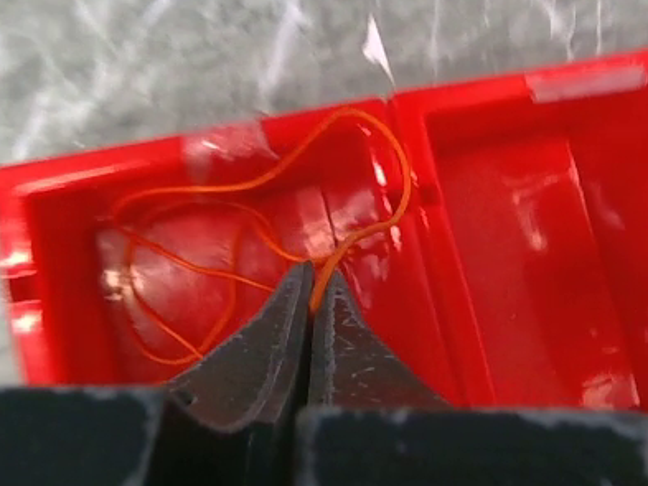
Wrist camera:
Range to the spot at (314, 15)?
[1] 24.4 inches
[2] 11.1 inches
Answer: [2] 11.1 inches
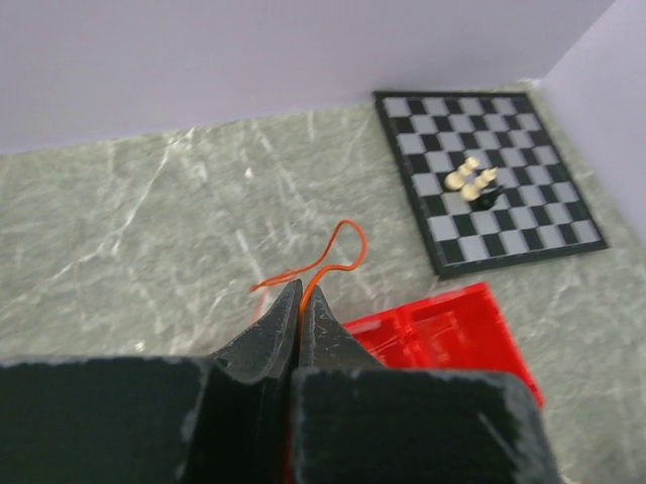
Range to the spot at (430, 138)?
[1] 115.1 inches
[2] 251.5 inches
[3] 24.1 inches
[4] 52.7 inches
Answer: [3] 24.1 inches
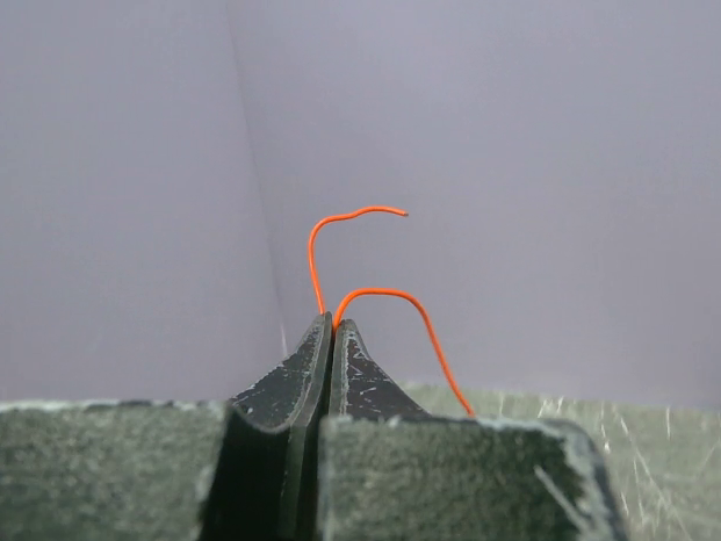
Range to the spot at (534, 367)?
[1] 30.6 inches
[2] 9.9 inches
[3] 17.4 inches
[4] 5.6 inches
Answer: [1] 30.6 inches
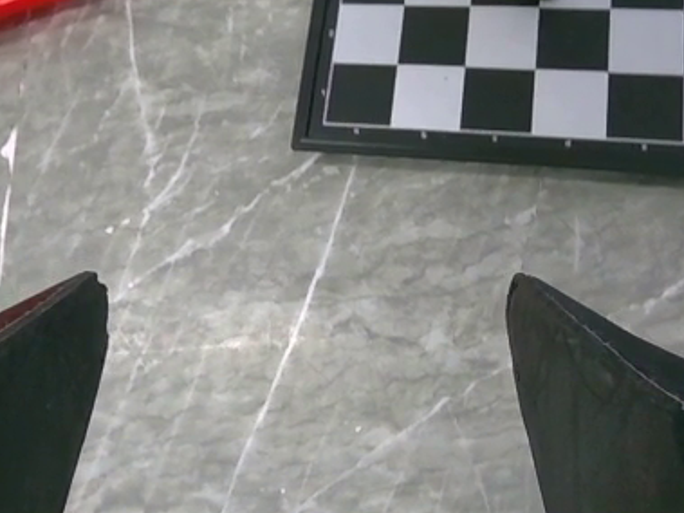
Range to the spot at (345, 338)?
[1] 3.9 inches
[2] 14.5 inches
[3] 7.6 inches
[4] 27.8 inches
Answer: [2] 14.5 inches
